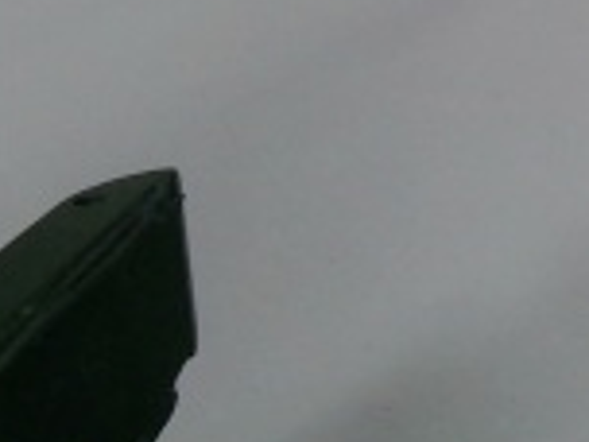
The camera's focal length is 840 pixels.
What's the distance from my viewpoint to the spot at pixel (583, 106), in cm? Just the number.
Answer:
17.3
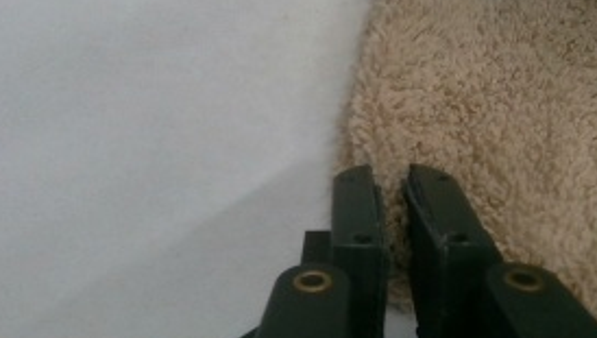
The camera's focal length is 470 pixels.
What's the distance from my viewpoint to the spot at pixel (164, 275), in cm? Just the number.
Answer:
10.5
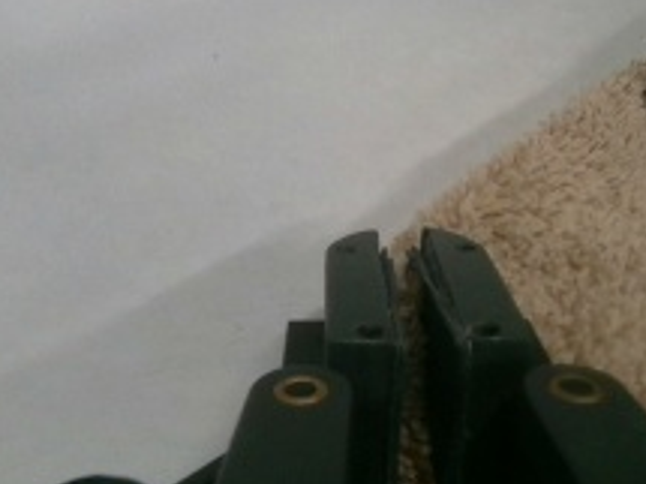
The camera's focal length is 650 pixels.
What's the distance from my viewpoint to the spot at pixel (440, 109), in cm? Just the number.
Answer:
14.5
